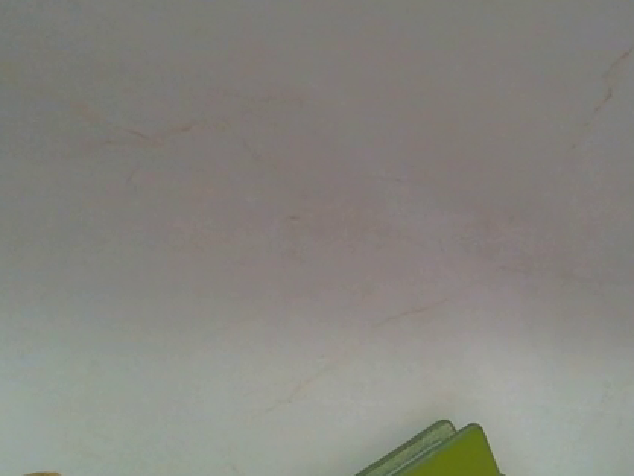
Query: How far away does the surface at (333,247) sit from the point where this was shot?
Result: about 19.6 centimeters
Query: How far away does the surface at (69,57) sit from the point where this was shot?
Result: about 18.4 centimeters
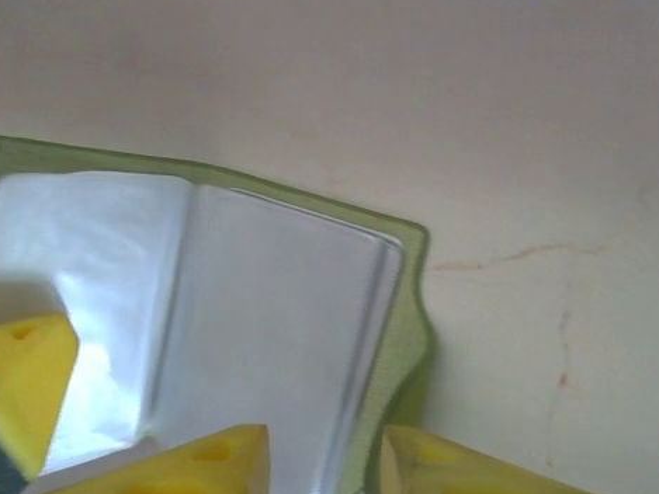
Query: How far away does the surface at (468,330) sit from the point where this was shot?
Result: about 15.5 centimeters
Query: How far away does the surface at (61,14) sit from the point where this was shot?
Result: about 22.5 centimeters
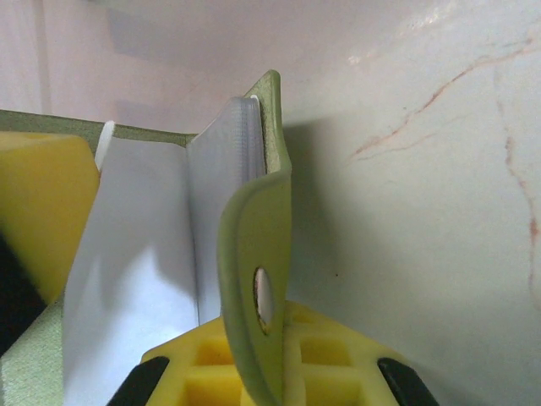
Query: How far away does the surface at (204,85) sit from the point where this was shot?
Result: about 15.8 centimeters
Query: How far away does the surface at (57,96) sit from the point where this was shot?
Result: about 54.5 centimeters
